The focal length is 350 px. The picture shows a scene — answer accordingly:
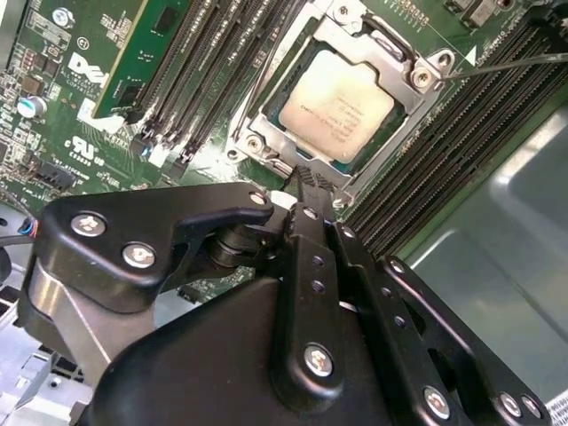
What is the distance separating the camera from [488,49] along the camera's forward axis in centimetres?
15.8

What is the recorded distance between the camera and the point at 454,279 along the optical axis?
0.174 m

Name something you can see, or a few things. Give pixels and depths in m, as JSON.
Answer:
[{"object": "cpu", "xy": [337, 106], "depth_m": 0.162}, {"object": "cover", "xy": [382, 69], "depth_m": 0.156}, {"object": "board", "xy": [81, 116], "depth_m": 0.170}, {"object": "lever", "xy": [510, 62], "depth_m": 0.158}]

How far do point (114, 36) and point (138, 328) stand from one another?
141mm

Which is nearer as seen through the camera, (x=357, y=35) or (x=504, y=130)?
(x=357, y=35)

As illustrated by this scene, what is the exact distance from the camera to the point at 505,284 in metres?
0.150

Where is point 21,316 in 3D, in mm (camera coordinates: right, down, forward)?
(-57, 23, 77)

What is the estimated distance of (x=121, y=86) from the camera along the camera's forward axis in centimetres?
13.9

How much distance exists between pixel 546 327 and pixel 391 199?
0.088 metres

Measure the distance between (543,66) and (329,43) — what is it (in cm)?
10.0

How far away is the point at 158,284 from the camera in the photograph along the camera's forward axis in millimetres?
68

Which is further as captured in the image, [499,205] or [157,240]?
[499,205]

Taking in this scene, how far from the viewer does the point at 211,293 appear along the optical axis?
0.220 meters

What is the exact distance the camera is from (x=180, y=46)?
0.502 ft

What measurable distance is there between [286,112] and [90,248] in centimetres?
11.8

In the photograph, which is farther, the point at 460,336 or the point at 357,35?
the point at 357,35

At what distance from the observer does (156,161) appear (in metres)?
0.163

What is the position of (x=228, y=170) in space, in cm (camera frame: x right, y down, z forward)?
(-2.8, -2.1, 18.3)
